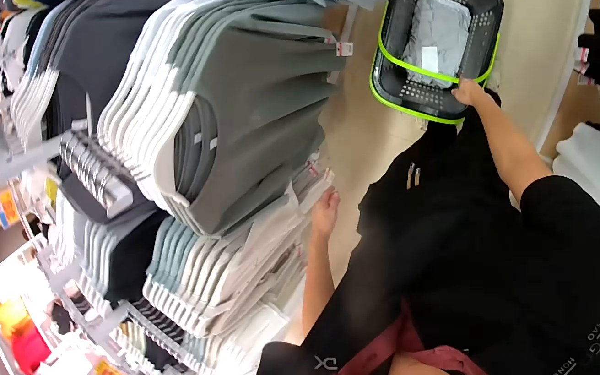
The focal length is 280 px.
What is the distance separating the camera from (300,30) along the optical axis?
1.573ft

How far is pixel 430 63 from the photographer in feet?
3.425

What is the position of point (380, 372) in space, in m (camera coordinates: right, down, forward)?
(0.059, 0.165, 0.201)

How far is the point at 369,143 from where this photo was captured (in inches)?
58.92

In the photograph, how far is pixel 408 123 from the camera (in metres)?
1.330

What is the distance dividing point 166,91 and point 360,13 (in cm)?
119.3

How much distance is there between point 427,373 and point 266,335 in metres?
0.964

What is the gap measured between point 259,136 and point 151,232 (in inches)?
15.34

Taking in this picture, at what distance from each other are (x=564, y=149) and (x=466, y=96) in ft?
1.641

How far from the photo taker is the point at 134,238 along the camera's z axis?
0.619 metres

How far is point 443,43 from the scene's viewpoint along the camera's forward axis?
3.361ft

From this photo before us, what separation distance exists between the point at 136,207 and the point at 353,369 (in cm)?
58.2

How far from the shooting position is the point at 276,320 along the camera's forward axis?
105.0 centimetres

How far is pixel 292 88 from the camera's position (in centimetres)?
65.8

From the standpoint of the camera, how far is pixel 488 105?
1.538ft

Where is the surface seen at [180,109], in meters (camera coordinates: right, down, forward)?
(-0.172, -0.103, 0.361)

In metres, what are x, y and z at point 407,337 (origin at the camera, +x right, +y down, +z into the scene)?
(0.093, 0.146, 0.226)
